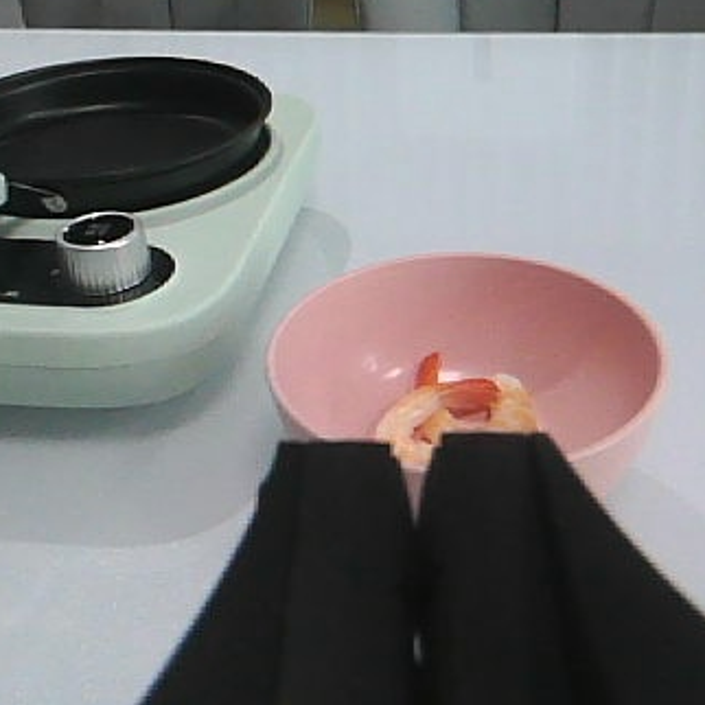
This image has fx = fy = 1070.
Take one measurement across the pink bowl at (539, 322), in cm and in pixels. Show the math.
True size ≈ 12.8 cm
Edges: (281, 322), (656, 396)
Size in the image = √((656 - 281)² + (396 - 322)²) = 382 px
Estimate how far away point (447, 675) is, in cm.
8.3
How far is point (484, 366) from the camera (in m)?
0.41
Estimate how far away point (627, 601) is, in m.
0.09
